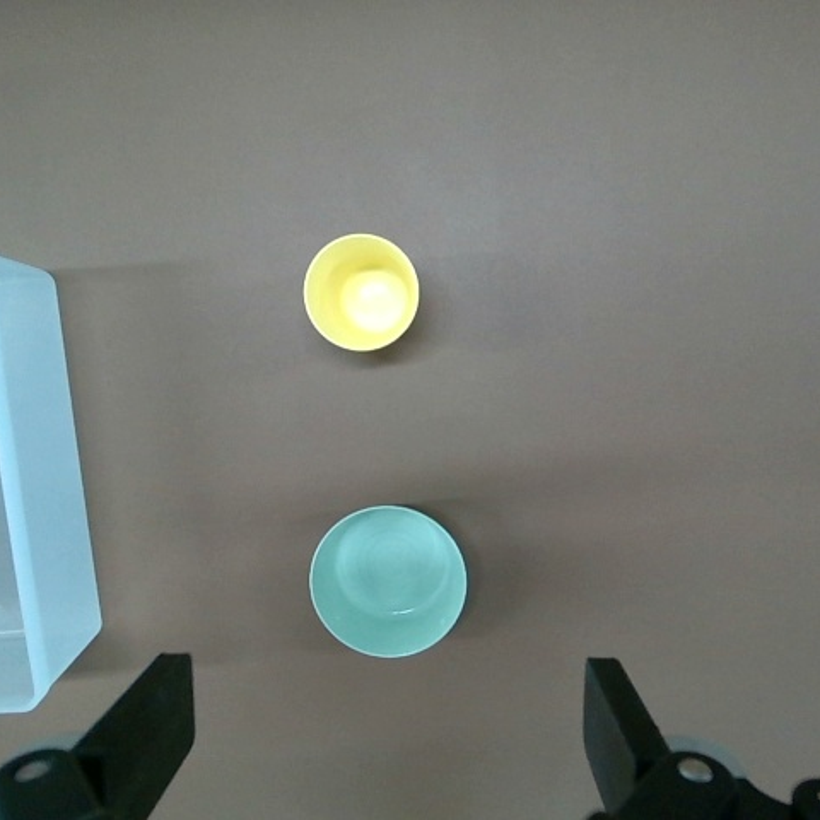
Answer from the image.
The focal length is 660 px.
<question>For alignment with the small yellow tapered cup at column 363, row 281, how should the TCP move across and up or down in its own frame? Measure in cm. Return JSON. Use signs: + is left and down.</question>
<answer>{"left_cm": 4.6, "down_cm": -13.7}</answer>
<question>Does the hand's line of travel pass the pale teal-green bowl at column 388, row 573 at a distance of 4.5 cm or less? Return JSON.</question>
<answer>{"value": false}</answer>
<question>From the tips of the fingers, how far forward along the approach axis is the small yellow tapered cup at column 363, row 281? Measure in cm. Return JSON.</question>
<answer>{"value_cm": 36.3}</answer>
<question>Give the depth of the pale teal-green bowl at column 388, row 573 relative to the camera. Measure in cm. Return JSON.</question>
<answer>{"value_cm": 55.9}</answer>
